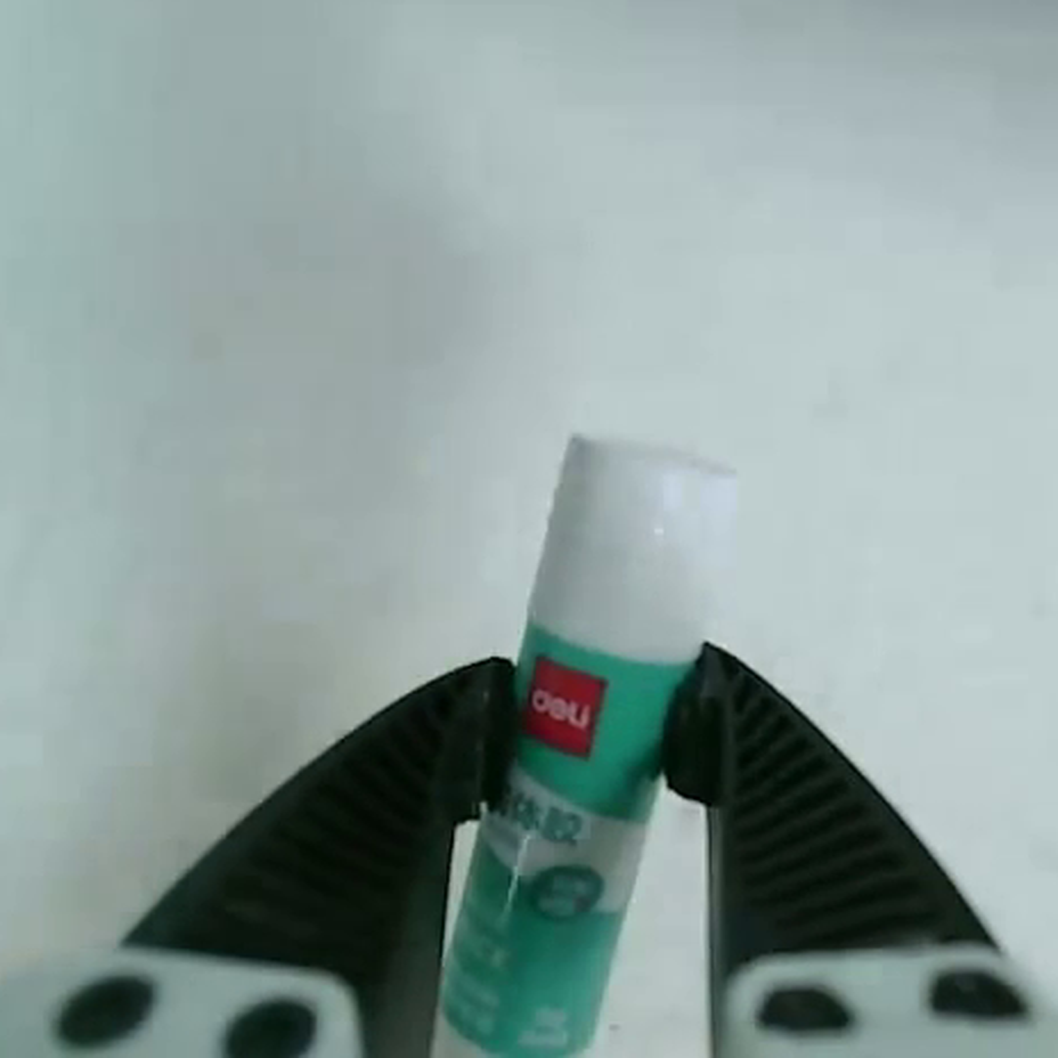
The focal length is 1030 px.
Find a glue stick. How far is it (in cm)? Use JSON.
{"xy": [603, 648], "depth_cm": 13.0}
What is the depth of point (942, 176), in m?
0.21
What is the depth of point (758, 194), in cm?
21.4
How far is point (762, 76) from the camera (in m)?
0.21
